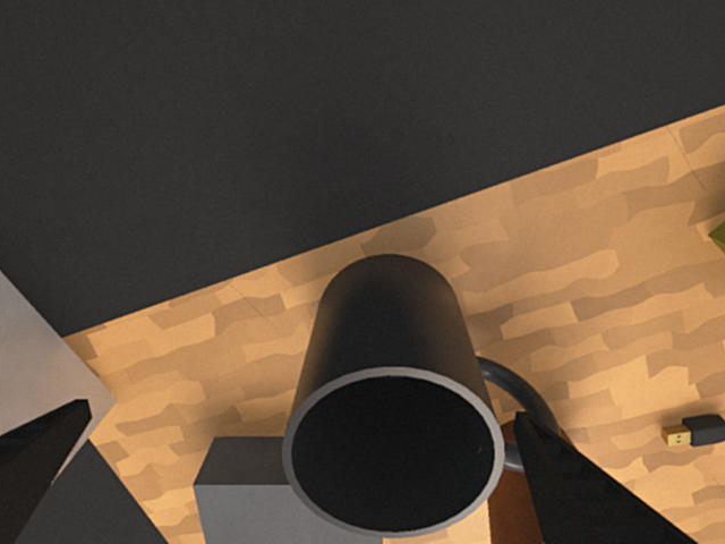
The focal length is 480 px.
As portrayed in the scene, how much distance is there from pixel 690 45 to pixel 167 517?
37.3 centimetres

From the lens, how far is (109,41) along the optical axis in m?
0.198

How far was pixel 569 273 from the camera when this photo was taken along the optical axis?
0.230 m

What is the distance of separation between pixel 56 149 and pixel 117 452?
0.176m

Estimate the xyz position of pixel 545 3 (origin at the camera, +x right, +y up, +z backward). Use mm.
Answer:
(72, 105, -187)

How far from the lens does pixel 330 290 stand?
0.222 m

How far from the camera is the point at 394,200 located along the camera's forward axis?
220 millimetres

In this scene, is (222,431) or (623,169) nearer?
(623,169)

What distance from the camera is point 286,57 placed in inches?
7.80

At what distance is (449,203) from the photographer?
0.219m

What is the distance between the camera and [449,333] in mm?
172

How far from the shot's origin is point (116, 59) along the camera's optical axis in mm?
201

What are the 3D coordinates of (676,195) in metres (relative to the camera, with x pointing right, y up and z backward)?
(0.143, 0.035, -0.213)

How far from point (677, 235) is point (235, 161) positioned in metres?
0.207

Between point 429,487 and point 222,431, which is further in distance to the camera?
point 222,431

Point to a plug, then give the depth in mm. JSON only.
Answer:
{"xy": [697, 431], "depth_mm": 251}

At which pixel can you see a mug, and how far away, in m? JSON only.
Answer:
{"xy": [395, 424], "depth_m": 0.221}

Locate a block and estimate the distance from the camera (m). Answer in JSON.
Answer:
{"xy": [257, 498], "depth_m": 0.247}

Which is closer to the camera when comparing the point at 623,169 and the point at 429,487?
the point at 429,487

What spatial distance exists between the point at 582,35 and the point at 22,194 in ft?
0.840
